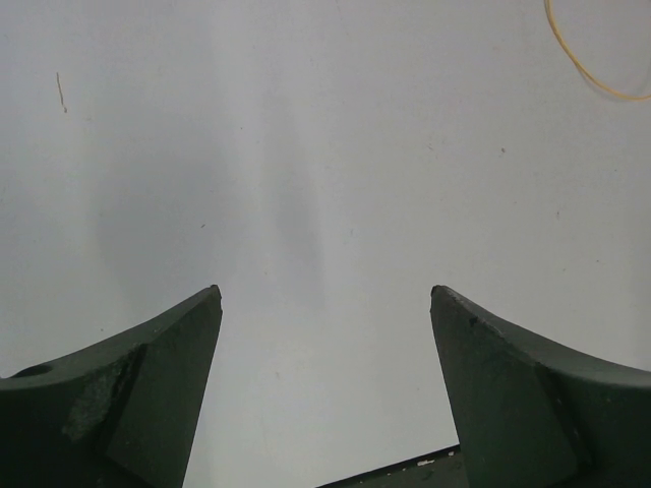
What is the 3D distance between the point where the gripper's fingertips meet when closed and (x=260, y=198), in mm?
161

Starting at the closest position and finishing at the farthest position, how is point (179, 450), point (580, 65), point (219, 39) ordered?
point (179, 450), point (219, 39), point (580, 65)

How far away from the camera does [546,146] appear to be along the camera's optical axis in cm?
35.5

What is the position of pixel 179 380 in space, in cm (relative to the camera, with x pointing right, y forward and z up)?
(-4.1, 10.9, -3.7)

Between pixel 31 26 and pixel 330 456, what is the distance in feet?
1.21

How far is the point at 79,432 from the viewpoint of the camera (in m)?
0.07

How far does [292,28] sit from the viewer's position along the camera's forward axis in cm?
29.4

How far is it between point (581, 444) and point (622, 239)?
0.40 metres

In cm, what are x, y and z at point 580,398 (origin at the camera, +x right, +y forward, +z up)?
(3.9, 6.1, -2.4)

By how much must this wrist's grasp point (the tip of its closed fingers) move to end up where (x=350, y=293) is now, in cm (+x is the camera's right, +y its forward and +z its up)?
(1.9, 16.5, -1.9)

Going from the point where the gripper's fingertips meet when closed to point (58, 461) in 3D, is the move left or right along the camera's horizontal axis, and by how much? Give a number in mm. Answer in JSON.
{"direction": "left", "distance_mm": 42}

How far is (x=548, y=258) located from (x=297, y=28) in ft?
0.96

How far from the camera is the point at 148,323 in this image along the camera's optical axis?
0.346 feet

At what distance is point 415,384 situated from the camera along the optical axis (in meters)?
0.33

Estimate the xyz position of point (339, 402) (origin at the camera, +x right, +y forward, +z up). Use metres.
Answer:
(0.008, 0.316, -0.123)

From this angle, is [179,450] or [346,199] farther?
[346,199]

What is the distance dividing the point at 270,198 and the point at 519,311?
0.24m

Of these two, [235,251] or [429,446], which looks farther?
[429,446]

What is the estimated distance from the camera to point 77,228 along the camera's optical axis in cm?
26.4

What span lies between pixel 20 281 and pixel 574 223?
44.5 centimetres

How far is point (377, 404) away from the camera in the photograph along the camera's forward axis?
0.32 metres

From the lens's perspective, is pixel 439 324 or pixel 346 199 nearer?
pixel 439 324

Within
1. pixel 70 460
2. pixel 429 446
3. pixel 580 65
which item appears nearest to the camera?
pixel 70 460

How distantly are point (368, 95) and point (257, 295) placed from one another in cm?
17.7

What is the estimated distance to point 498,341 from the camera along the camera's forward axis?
9.2 cm

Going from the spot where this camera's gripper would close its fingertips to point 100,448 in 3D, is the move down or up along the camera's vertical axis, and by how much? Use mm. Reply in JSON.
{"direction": "down", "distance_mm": 19}

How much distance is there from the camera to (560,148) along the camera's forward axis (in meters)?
0.36
